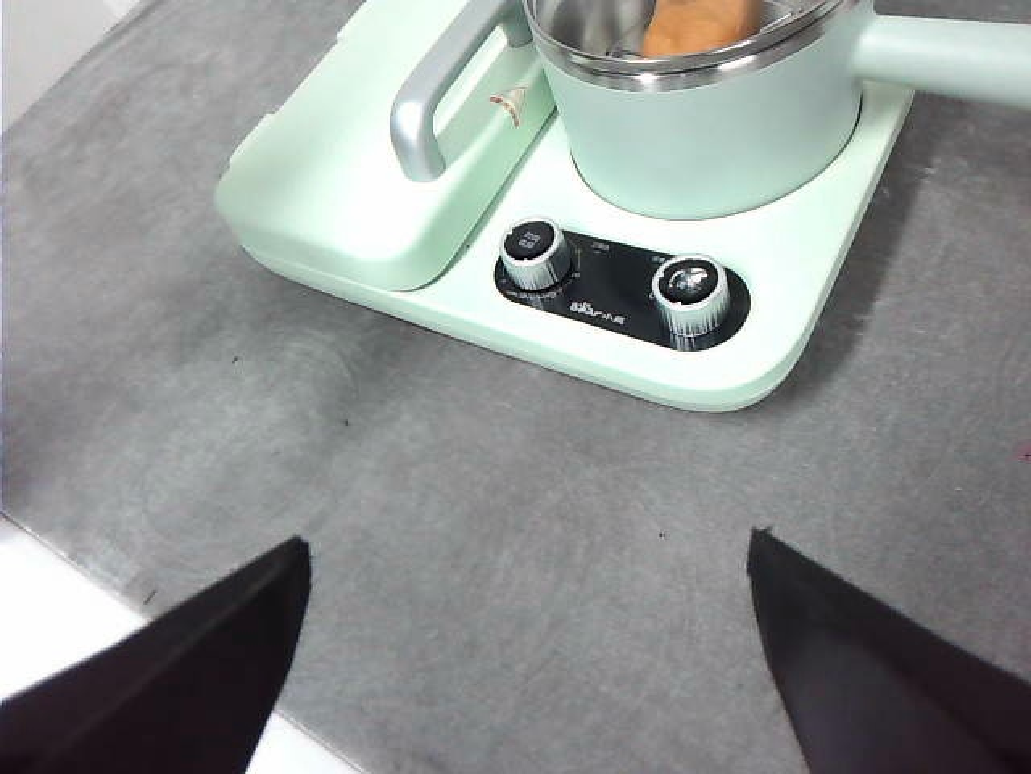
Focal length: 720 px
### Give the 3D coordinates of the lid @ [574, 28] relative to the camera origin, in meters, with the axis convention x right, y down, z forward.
(0.023, -0.176, 0.361)

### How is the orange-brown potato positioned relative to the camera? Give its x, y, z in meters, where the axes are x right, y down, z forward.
(0.070, -0.160, 0.324)

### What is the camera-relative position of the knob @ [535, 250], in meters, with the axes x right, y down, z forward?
(0.004, -0.067, 0.361)

